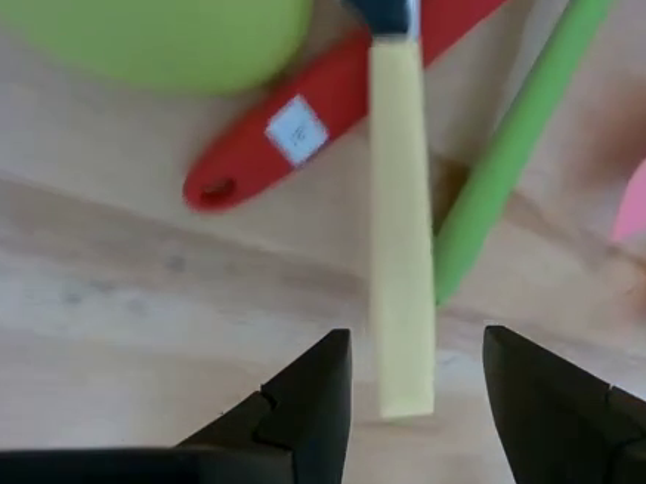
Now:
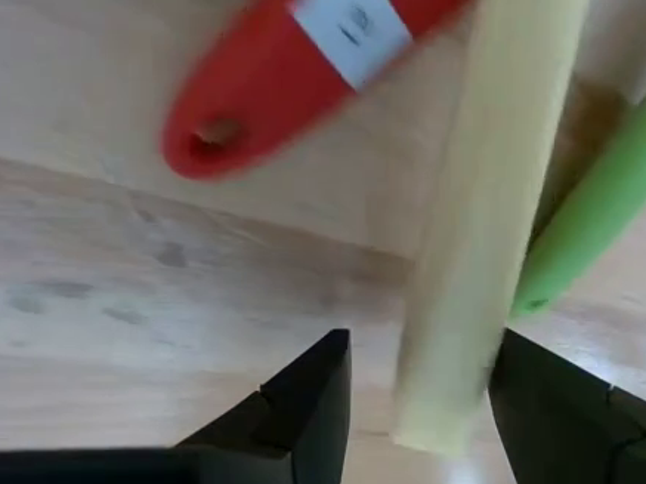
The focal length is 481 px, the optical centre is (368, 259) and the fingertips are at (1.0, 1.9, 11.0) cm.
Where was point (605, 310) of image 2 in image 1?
[487, 316]
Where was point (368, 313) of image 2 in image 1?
[312, 310]
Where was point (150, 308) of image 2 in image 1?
[155, 303]
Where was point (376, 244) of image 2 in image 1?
[316, 260]
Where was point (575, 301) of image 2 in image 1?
[463, 308]
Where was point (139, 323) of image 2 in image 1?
[146, 313]
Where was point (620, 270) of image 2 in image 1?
[490, 285]
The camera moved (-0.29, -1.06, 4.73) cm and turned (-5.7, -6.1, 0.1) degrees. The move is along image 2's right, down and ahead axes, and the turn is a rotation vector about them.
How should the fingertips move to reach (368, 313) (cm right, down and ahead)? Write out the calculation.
Same point in image 1: (312, 310)
Lens distortion: small
With the camera's turn undone = (312, 310) rotated by (5.7, 6.1, -0.1) degrees = (364, 262)
Disparity in y = 262 − 313 = -51 px
Pixels from centre = 262 − 259 = 3 px
Depth = (focal length × move down − pixels from centre × move ahead) ÷ disparity = (481 × (-1.06) − 3 × 4.73) ÷ (-51) = (-509.86 − 14.19) ÷ (-51) = -524.05 ÷ (-51) = 10.3 cm
Right of the camera = (x − centre x) × depth ÷ focal length = (368 − 368) × 10.3 ÷ 481 = 0.0 cm
Down from the camera = (y − centre y) × depth ÷ focal length = (313 − 259) × 10.3 ÷ 481 = 1.2 cm
Offset = (right, down, depth) − fingertips = (0.0, 1.2, 10.3) − (1.0, 1.9, 11.0) = (-1.0, -0.7, -0.7) cm
Between the fingers? yes
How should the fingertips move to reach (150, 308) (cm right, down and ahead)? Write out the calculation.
Same point in image 1: (155, 303)
Lens distortion: small
With the camera's turn undone = (155, 303) rotated by (5.7, 6.1, -0.1) degrees = (214, 255)
Disparity in x = 214 − 150 = 64 px
Pixels from centre = 214 − 368 = -154 px
Depth = (focal length × move right − pixels from centre × move ahead) ÷ disparity = (481 × (-0.29) − (-154) × 4.73) ÷ 64 = (-139.49 − (-728.42)) ÷ 64 = 588.93 ÷ 64 = 9.2 cm
Right of the camera = (x − centre x) × depth ÷ focal length = (150 − 368) × 9.2 ÷ 481 = -4.2 cm
Down from the camera = (y − centre y) × depth ÷ focal length = (308 − 259) × 9.2 ÷ 481 = 0.9 cm
Offset = (right, down, depth) − fingertips = (-4.2, 0.9, 9.2) − (1.0, 1.9, 11.0) = (-5.2, -1.0, -1.8) cm
Between the fingers? no
